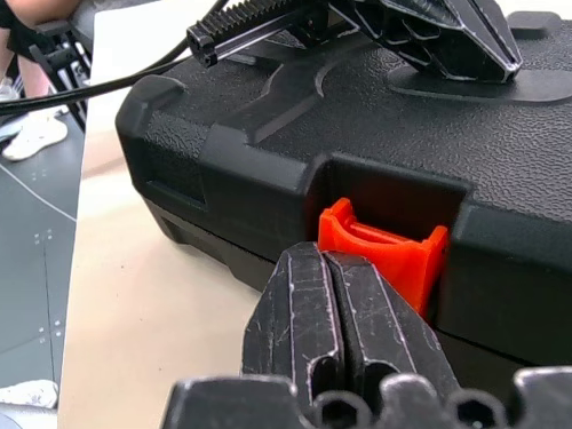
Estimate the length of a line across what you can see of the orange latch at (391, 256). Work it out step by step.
Physical size ~ 2.8 cm
Edges: (318, 230), (440, 274)
Size in pixels = sqrt((440 - 318)**2 + (274 - 230)**2) = 130 px
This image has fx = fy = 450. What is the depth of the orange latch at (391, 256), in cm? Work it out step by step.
Distance = focal length * physical size / size in pixels = 450 * 2.8 / 130 = 9.7 cm
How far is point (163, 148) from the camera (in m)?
0.15
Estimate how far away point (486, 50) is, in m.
0.13
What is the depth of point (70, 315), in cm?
17.7
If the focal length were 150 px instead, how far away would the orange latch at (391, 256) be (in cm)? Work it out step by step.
Distance = focal length * physical size / size in pixels = 150 * 2.8 / 130 = 3.2 cm
